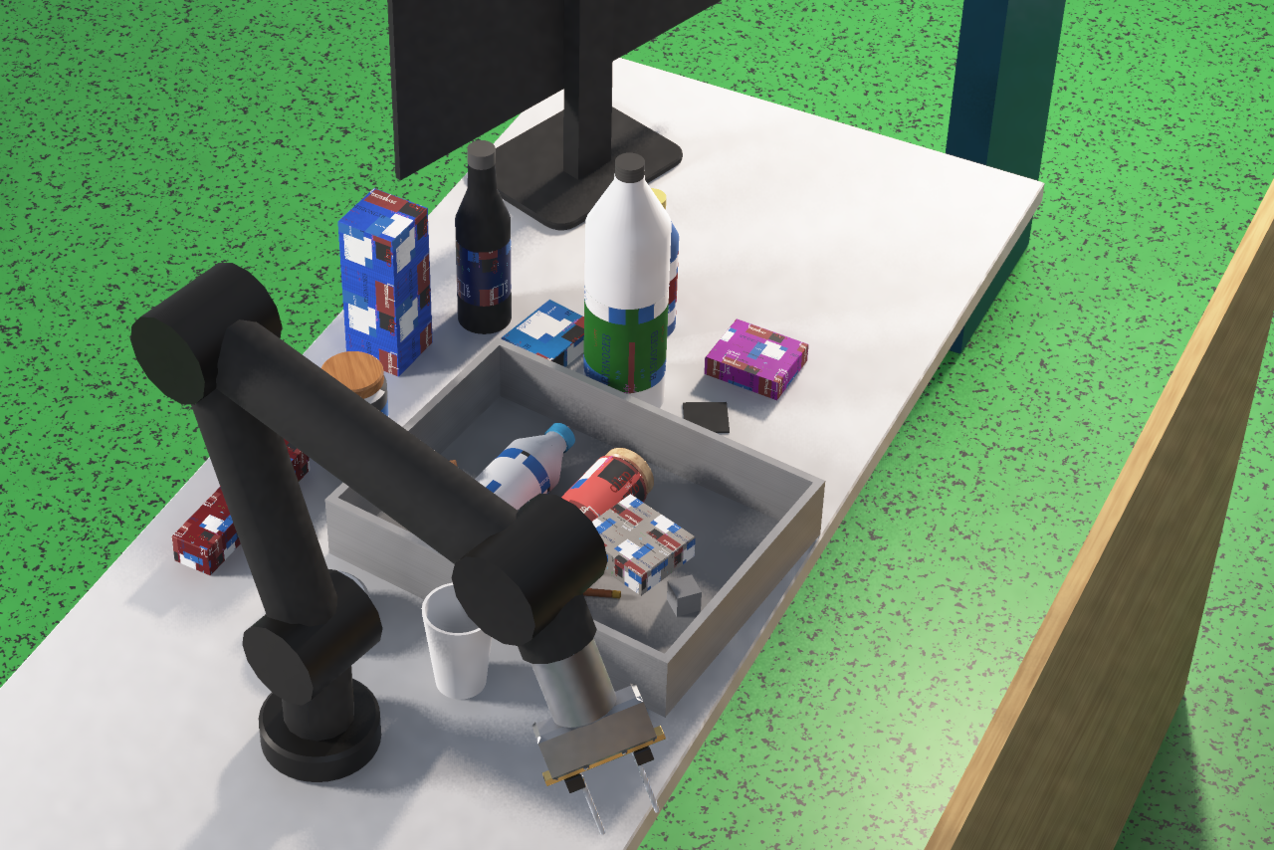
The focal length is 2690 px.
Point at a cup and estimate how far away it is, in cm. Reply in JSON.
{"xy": [455, 645], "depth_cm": 250.7}
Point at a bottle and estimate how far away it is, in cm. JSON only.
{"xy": [627, 286], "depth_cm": 274.6}
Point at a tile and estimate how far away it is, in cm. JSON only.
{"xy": [708, 415], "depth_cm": 287.8}
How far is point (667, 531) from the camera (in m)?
2.641
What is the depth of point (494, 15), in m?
2.950
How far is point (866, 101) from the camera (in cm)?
464.5
